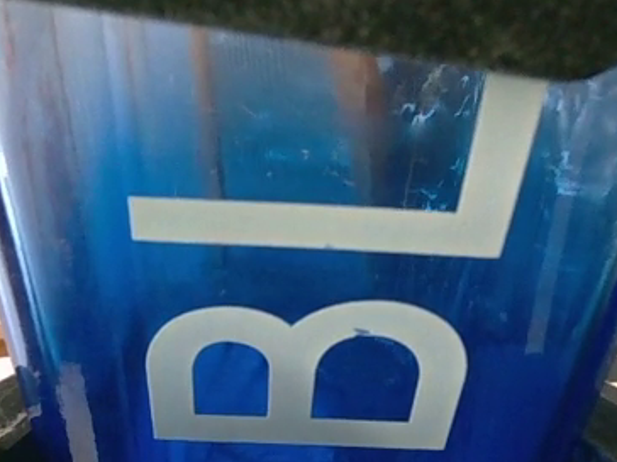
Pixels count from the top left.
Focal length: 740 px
Input: pixel (439, 457) further than 6 centimeters from cam
[1] No
[2] Yes
Output: 2
Input: Guess how far pixel (543, 344) is from the lens.
[1] 7.0 centimeters
[2] 13.9 centimeters
[3] 27.8 centimeters
[4] 3.5 centimeters
Output: 1
Input: Quick one: depth of pixel (404, 214)?
[1] 6.1 centimeters
[2] 10.1 centimeters
Output: 1
Input: I'd like the distance from the camera to pixel (466, 266).
[1] 6.4 centimeters
[2] 4.5 centimeters
Output: 1
Input: Tell me the distance from the viewpoint to pixel (466, 307).
[1] 3.7 centimeters
[2] 6.6 centimeters
Output: 2
Input: Compute the depth of pixel (43, 22) in camera coordinates.
[1] 1.2 centimeters
[2] 2.5 centimeters
[3] 0.6 centimeters
[4] 5.2 centimeters
Output: 4
Input: Estimate how far pixel (139, 24) lies from pixel (543, 344) in the physical scene.
[1] 15.1 centimeters
[2] 4.6 centimeters
[3] 8.4 centimeters
Output: 2
